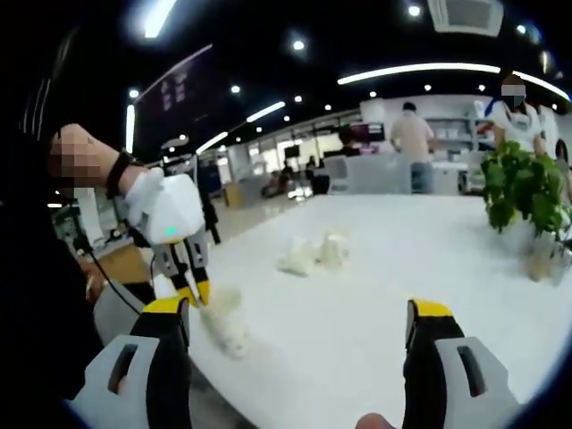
> I'm checking: the white worktop located at (375, 294) further than 500 mm from the camera? Reply YES or NO.
NO
> I'm checking: pixel (371, 231) further than 1300 mm from the camera? Reply YES or NO.
NO
> I'm checking: pixel (386, 268) further than 670 mm from the camera? Reply YES or NO.
NO
> I'm checking: pixel (395, 293) further than 260 mm from the camera? Reply YES or NO.
YES
> I'm checking: pixel (413, 270) further than 800 mm from the camera? Reply YES or NO.
NO
> I'm checking: pixel (220, 143) further than 3800 mm from the camera? Reply YES or NO.
YES
> distance from camera to pixel (307, 231), in mm?
758 mm
> dist pixel (395, 293) to the white worktop located at (375, 294), in mm?
42 mm
